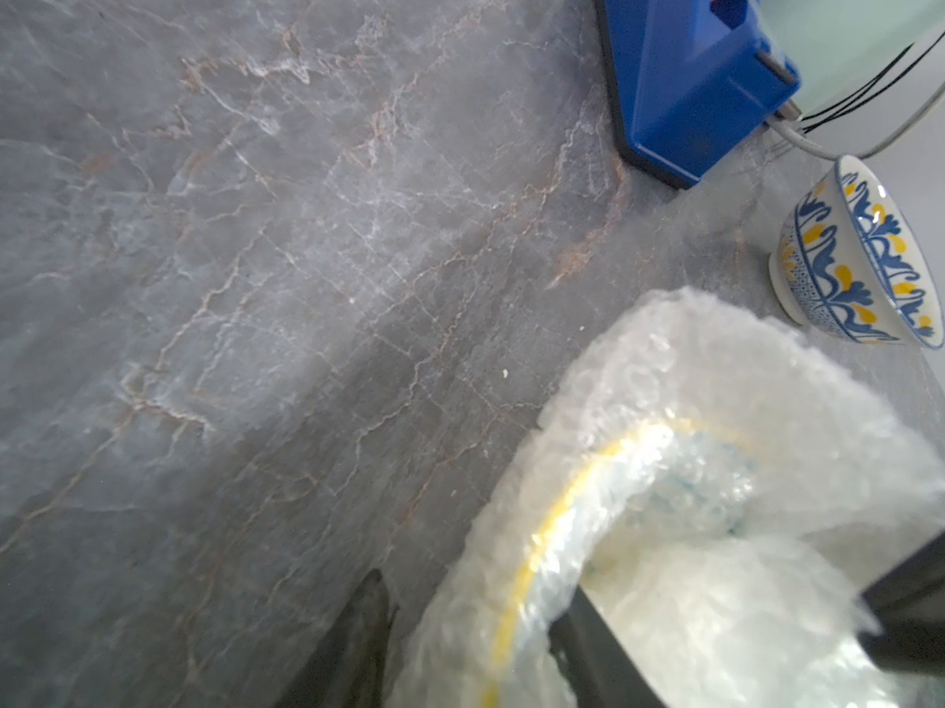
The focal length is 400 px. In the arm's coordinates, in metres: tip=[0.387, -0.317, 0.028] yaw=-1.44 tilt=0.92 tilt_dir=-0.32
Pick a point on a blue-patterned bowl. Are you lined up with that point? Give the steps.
Blue-patterned bowl: at (853, 284)
Where the gripper would land if lowered straight down: (431, 570)
Offset right in the image ≈ 0.229 m
Offset up in the image ≈ 0.121 m
Image right, in the arm's axes = (cos(yaw), sin(yaw)) = (cos(-1.44), sin(-1.44)) = (0.130, -0.991)
Image up, in the arm's axes = (-sin(yaw), cos(yaw)) = (0.991, 0.130)
Move = offset right · image right + offset up · image up = 0.229 · (0.130, -0.991) + 0.121 · (0.991, 0.130) = (0.150, -0.211) m
New position = tip + move = (0.387, -0.317) + (0.150, -0.211) = (0.537, -0.528) m
Length of the move = √(0.150² + (-0.211)²) = 0.259 m
Lined up (within 0.02 m)? 0.259 ≥ 0.02, so no
